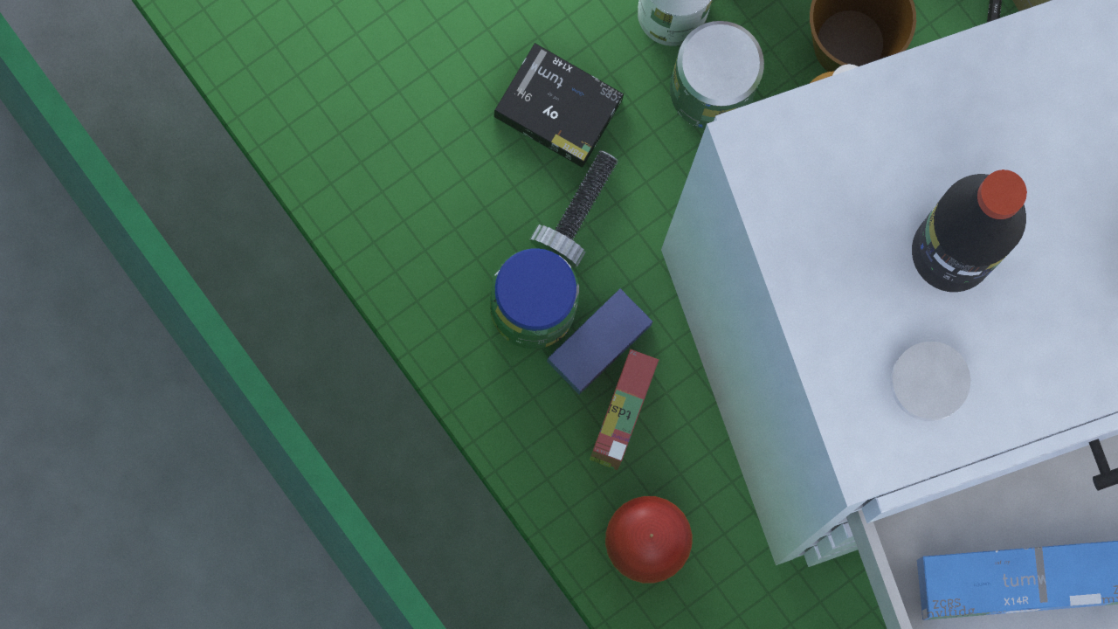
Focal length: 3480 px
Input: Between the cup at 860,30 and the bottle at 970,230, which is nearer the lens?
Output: The bottle, I think.
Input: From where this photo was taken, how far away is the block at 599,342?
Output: Looks like 301 cm.
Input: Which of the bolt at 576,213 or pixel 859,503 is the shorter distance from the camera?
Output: Pixel 859,503 sits closer.
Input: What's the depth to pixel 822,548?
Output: About 286 cm from the camera.
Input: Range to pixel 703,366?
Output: The camera is 303 cm from pixel 703,366.
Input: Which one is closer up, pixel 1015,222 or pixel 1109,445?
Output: That would be pixel 1015,222.
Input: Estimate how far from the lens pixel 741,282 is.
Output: Around 261 cm.
